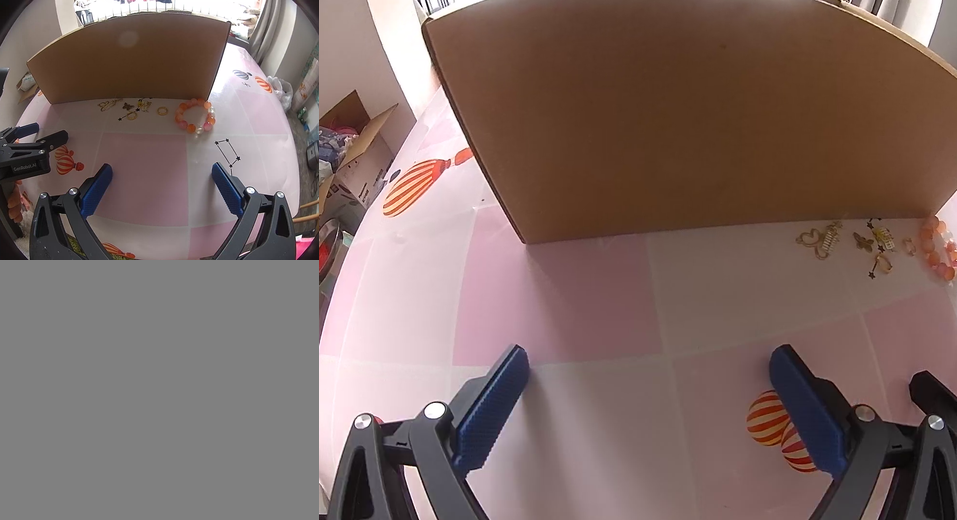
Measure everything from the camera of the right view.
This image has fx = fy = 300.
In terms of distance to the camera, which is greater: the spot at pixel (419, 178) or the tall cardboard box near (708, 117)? The spot at pixel (419, 178)
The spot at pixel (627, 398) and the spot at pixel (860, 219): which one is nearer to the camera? The spot at pixel (627, 398)
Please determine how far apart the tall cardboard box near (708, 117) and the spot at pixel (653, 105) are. 1.8 cm
